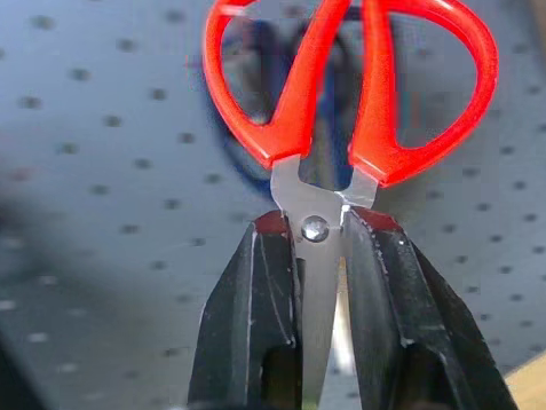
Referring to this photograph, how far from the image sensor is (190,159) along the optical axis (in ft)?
0.713

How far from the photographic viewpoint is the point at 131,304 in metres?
0.244

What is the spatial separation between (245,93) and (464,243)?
0.503 feet

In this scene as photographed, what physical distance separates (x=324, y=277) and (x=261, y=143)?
0.035m

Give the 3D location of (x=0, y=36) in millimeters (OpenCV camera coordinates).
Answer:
(-115, -71, 186)

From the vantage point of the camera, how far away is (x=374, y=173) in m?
0.107

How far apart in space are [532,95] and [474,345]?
21.2 centimetres

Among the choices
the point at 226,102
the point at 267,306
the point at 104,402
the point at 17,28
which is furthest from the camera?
the point at 104,402

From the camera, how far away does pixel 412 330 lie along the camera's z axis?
6.7cm

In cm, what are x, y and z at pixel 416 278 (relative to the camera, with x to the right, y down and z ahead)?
(2.4, 1.2, 7.5)

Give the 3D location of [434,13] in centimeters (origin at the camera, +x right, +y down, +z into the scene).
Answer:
(4.8, -5.8, 13.2)

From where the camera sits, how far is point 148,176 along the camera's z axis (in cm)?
21.8

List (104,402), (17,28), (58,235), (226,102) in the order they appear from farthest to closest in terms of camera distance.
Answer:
1. (104,402)
2. (58,235)
3. (17,28)
4. (226,102)

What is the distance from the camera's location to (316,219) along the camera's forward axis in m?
0.100

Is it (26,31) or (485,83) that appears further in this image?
(26,31)

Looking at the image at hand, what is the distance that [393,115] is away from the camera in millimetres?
113

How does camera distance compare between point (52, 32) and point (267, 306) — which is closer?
point (267, 306)

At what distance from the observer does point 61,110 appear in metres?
0.200

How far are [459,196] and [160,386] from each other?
0.667 feet

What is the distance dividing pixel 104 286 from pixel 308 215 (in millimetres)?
172

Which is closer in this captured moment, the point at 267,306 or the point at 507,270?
the point at 267,306

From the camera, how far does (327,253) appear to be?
99mm

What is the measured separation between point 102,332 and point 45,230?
6.6 cm
